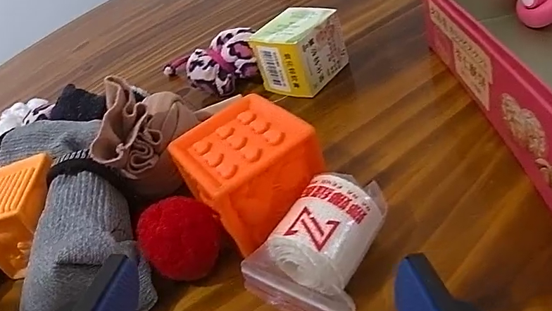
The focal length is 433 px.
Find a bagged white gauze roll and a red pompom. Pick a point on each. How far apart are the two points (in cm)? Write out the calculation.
Bagged white gauze roll: pixel (323, 238), depth ~ 16.0 cm
Red pompom: pixel (178, 238), depth ~ 18.6 cm
Gap in the image plane ~ 6.0 cm
Depth gap = 18.6 - 16.0 = 2.6 cm
Total distance = sqrt(gap in the image plane**2 + depth gap**2) = sqrt(6.0**2 + 2.6**2) = 6.5 cm
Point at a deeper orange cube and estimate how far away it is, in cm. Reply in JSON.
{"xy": [248, 159], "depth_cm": 18.1}
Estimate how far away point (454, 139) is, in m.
0.224
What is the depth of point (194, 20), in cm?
50.2
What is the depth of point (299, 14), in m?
0.303
